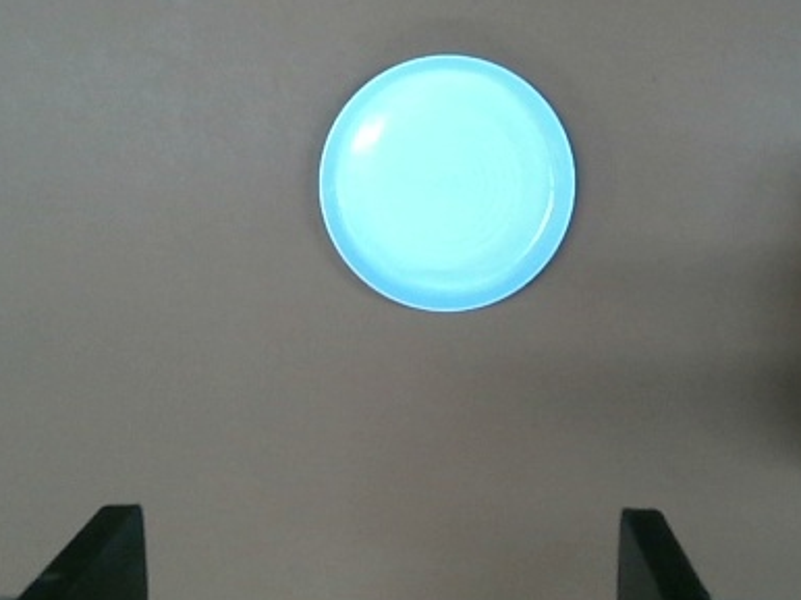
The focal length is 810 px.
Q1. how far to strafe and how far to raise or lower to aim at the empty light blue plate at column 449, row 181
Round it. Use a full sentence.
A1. Pointing the fingers straight at the empty light blue plate at column 449, row 181 calls for a shift of 2cm to the right and 7cm up.

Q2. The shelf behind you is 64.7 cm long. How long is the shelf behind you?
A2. 64.7 cm

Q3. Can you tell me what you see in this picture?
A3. An empty light blue plate sits on a plain greyish-brown surface, with two dark gripper fingers at the bottom edge.

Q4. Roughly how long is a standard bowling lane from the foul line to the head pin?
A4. About 18 metres (60 feet)

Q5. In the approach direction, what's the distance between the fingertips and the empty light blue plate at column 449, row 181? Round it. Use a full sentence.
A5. The approach-axis offset between the TCP and the empty light blue plate at column 449, row 181 is 44cm.

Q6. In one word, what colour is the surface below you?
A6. Greyish-brown

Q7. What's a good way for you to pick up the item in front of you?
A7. Grip it gently by the rim.

